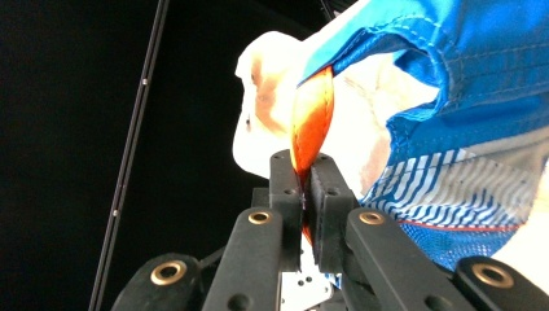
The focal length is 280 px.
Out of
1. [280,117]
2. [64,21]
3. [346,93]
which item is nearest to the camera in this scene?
[346,93]

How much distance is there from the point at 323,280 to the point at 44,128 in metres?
1.22

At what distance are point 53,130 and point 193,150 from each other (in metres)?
0.51

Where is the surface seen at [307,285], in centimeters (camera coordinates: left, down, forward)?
(-2.3, 9.1, 19.5)

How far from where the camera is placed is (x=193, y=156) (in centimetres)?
125.6

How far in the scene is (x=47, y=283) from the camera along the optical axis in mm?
1033

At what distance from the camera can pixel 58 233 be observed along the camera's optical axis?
1044 millimetres

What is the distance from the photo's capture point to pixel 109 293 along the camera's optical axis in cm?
112.1

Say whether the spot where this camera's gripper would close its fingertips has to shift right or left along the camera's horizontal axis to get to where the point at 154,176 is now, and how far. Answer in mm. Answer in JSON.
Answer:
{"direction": "left", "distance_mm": 512}

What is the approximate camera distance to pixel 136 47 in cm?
113.9

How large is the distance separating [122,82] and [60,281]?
79.5 cm

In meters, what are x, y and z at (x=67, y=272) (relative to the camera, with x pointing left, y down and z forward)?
(0.781, 0.446, 1.058)

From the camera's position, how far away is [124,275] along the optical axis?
1146 mm

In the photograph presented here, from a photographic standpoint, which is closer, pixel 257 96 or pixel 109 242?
pixel 257 96

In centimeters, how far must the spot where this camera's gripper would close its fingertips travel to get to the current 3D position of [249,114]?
15.7

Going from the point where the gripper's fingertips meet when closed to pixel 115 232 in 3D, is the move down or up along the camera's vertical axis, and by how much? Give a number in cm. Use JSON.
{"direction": "down", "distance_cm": 30.2}

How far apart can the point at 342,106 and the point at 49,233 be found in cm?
123.4

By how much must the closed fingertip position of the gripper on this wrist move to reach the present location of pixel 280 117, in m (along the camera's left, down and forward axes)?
(0.003, -0.043, 0.156)

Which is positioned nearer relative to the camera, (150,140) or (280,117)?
(280,117)

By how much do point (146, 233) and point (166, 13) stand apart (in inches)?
36.84

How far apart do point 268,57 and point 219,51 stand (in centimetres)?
112.5

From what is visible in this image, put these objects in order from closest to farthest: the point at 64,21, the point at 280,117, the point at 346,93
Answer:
the point at 346,93 → the point at 280,117 → the point at 64,21

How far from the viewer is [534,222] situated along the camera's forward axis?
0.823 feet

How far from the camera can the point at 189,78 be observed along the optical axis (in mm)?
1239

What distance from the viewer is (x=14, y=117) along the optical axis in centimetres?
98.6

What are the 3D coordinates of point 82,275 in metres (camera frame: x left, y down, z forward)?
(0.739, 0.463, 1.075)

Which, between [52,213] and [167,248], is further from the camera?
[167,248]
